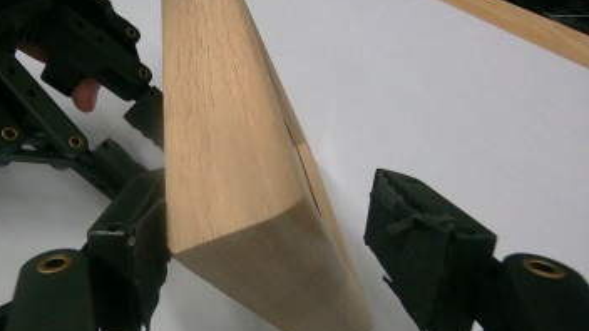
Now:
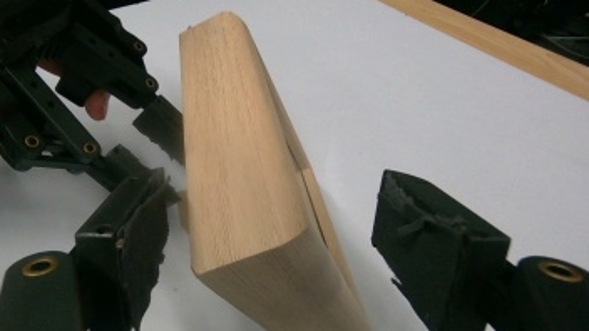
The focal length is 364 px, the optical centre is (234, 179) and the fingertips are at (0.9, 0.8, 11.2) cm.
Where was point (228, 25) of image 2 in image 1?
out of view
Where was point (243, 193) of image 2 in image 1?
[228, 159]
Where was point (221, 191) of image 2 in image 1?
[203, 158]
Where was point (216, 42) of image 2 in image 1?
out of view
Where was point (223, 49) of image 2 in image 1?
[209, 4]
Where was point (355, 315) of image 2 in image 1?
[354, 298]
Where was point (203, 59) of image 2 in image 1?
[186, 16]
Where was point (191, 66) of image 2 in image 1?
[173, 24]
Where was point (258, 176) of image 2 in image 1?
[246, 140]
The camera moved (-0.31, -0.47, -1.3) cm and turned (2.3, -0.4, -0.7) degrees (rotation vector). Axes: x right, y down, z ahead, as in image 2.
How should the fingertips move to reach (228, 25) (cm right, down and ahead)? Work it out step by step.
Match in image 1: out of view, so can't triangulate
Estimated depth ≈ 15.0 cm
Right of the camera = (x − centre x) × depth ÷ focal length = (228 − 234) × 15.0 ÷ 364 = -0.2 cm
Down from the camera = (y − centre y) × depth ÷ focal length = (25 − 179) × 15.0 ÷ 364 = -6.3 cm
From the fingertips = (right, down, depth) − fingertips = (-0.2, -6.3, 15.0) − (0.9, 0.8, 11.2) = (-1.1, -7.1, 3.8) cm
If I closed now, would that point be between the fingertips? no
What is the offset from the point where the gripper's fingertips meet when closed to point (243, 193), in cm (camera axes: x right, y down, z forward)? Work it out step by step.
Match in image 1: (228, 159)
Lens distortion: small
With the camera's turn undone = (228, 159) rotated by (-2.3, 0.4, 0.7) degrees = (231, 174)
Disparity in y = 174 − 193 = -19 px
Pixels from centre = 174 − 179 = -5 px
Depth = (focal length × move down − pixels from centre × move ahead) ÷ disparity = (364 × (-0.47) − (-5) × (-1.3)) ÷ (-19) = (-171.08 − 6.5) ÷ (-19) = -177.58 ÷ (-19) = 9.3 cm
Right of the camera = (x − centre x) × depth ÷ focal length = (243 − 234) × 9.3 ÷ 364 = 0.2 cm
Down from the camera = (y − centre y) × depth ÷ focal length = (193 − 179) × 9.3 ÷ 364 = 0.4 cm
From the fingertips = (right, down, depth) − fingertips = (0.2, 0.4, 9.3) − (0.9, 0.8, 11.2) = (-0.7, -0.4, -1.9) cm
If I closed now, would that point be between the fingertips? maybe
